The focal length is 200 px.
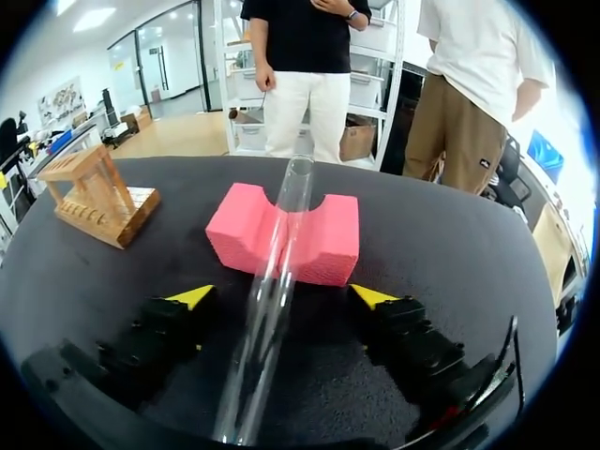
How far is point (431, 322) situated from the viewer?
0.303 feet

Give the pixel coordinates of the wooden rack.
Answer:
(98, 192)

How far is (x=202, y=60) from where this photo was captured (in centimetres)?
226.9

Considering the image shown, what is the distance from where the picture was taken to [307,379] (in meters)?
0.077

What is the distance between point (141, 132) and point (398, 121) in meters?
3.848

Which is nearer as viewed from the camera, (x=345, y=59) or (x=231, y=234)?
(x=231, y=234)

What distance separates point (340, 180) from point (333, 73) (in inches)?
28.50

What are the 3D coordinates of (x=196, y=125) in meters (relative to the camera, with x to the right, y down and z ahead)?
(-1.363, -1.390, 2.488)

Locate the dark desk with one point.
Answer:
(487, 253)

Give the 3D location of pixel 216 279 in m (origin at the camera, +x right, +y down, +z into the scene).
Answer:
(-0.047, 0.040, 0.118)

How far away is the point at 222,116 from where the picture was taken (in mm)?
2678

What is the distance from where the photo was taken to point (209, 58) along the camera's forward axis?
228.2 cm

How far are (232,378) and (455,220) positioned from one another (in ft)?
0.779

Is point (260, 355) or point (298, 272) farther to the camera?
point (298, 272)

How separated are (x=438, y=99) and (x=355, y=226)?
0.711 meters

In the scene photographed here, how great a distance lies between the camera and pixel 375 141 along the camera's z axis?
134.4 centimetres

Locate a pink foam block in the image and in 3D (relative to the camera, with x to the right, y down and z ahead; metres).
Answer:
[328,244], at (0.019, 0.012, 0.093)

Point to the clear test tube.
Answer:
(286, 216)

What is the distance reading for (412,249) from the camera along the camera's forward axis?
13.5 cm

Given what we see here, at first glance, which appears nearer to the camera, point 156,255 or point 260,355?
point 260,355

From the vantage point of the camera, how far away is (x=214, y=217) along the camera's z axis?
0.106 meters
